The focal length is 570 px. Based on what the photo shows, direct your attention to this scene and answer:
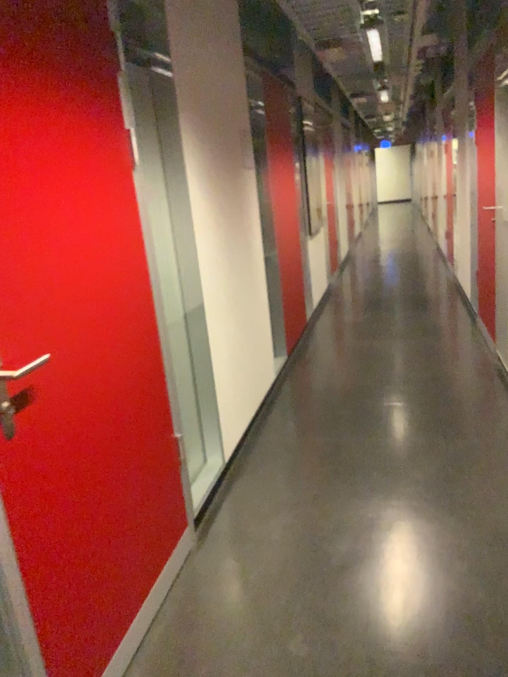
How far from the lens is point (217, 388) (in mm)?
2766

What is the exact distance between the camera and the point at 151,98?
91.6 inches

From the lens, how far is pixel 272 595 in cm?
200

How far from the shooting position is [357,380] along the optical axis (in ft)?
12.9

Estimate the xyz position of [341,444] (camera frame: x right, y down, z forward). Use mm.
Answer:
(474, 606, 3051)

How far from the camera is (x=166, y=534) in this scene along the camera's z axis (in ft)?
6.97

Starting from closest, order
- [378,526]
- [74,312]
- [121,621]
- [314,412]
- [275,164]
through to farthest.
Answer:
[74,312], [121,621], [378,526], [314,412], [275,164]

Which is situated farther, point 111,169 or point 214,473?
point 214,473

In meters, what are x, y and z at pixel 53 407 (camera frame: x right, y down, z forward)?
(-0.51, 0.19, 1.46)

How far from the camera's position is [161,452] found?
2107 millimetres

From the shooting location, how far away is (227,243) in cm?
307

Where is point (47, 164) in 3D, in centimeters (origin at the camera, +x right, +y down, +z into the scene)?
(-53, -43, 148)

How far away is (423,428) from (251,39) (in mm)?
2680

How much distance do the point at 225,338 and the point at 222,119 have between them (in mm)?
1172

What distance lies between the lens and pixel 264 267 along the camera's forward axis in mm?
3891

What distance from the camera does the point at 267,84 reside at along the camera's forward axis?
4043mm

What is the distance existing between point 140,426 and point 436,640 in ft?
3.77

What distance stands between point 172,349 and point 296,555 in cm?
101

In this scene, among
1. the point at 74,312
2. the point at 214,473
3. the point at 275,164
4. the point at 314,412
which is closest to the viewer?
the point at 74,312

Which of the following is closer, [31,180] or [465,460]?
[31,180]

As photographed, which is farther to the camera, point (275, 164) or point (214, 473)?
point (275, 164)

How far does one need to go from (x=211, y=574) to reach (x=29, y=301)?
1.31m

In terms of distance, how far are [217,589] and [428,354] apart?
2.78 meters
